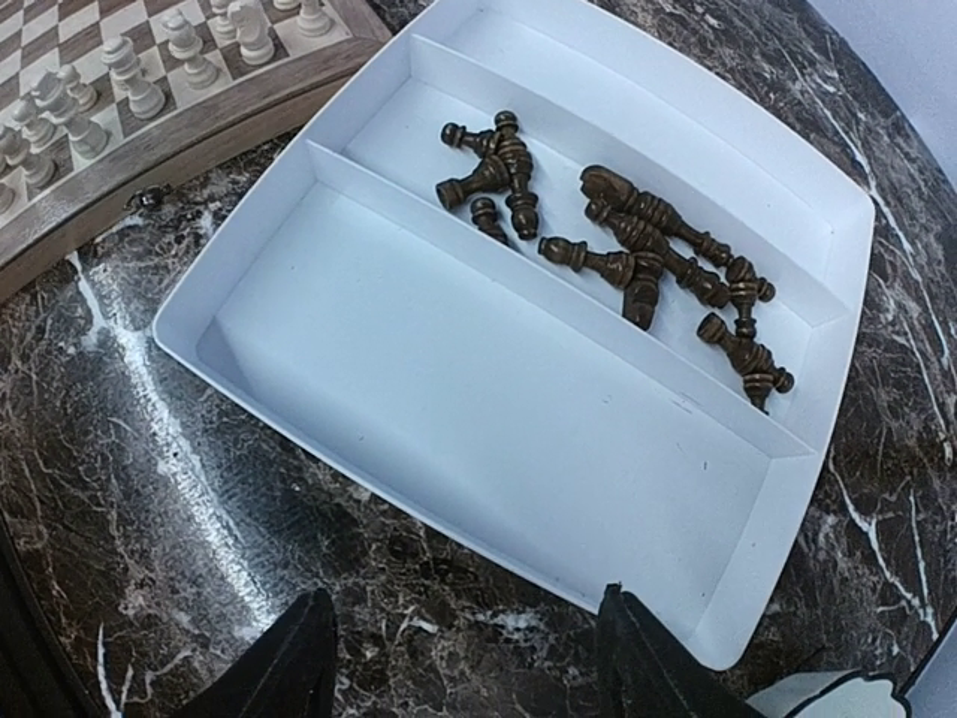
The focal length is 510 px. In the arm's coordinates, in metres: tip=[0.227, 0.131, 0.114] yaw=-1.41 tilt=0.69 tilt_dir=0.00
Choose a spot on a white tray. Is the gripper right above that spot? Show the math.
White tray: at (470, 377)
Where the gripper would land: (434, 550)
Offset right in the picture ≈ 0.015 m
Offset up in the picture ≈ 0.072 m
Picture right, in the arm's axes = (cos(yaw), sin(yaw)) = (cos(-1.41), sin(-1.41)) = (0.160, -0.987)
Picture up, in the arm's axes = (-sin(yaw), cos(yaw)) = (0.987, 0.160)
Move = offset right × picture right + offset up × picture up = 0.015 × (0.160, -0.987) + 0.072 × (0.987, 0.160) = (0.073, -0.003) m
New position = tip + move = (0.227, 0.131) + (0.073, -0.003) = (0.300, 0.128) m
Length of the move = √(0.073² + (-0.003)²) = 0.073 m
Lined up (within 0.02 m)? 0.073 ≥ 0.02, so no
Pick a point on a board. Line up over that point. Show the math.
Board: at (250, 105)
Where the gripper would land: (434, 550)
Offset right in the picture ≈ -0.089 m
Offset up in the picture ≈ 0.193 m
Picture right, in the arm's axes = (cos(yaw), sin(yaw)) = (cos(-1.41), sin(-1.41)) = (0.160, -0.987)
Picture up, in the arm's axes = (-sin(yaw), cos(yaw)) = (0.987, 0.160)
Move = offset right × picture right + offset up × picture up = -0.089 × (0.160, -0.987) + 0.193 × (0.987, 0.160) = (0.176, 0.119) m
New position = tip + move = (0.227, 0.131) + (0.176, 0.119) = (0.403, 0.250) m
Length of the move = √(0.176² + 0.119²) = 0.212 m
Already lined up (within 0.02 m)? 0.212 ≥ 0.02, so no
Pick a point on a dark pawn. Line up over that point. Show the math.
Dark pawn: at (483, 208)
Where the gripper would land: (434, 550)
Offset right in the picture ≈ 0.021 m
Offset up in the picture ≈ 0.147 m
Picture right, in the arm's axes = (cos(yaw), sin(yaw)) = (cos(-1.41), sin(-1.41)) = (0.160, -0.987)
Picture up, in the arm's axes = (-sin(yaw), cos(yaw)) = (0.987, 0.160)
Move = offset right × picture right + offset up × picture up = 0.021 × (0.160, -0.987) + 0.147 × (0.987, 0.160) = (0.148, 0.003) m
New position = tip + move = (0.227, 0.131) + (0.148, 0.003) = (0.375, 0.134) m
Length of the move = √(0.148² + 0.003²) = 0.148 m
Already lined up (within 0.02 m)? 0.148 ≥ 0.02, so no
